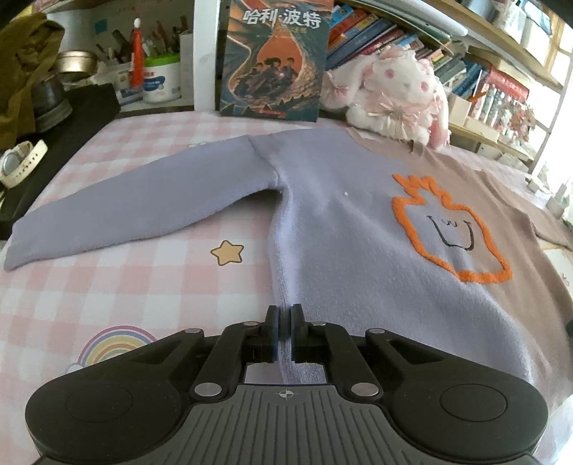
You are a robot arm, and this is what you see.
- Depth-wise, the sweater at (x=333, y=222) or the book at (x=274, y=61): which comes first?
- The sweater
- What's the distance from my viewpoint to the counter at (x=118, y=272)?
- 6.9 in
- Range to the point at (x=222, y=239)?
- 8.3 in
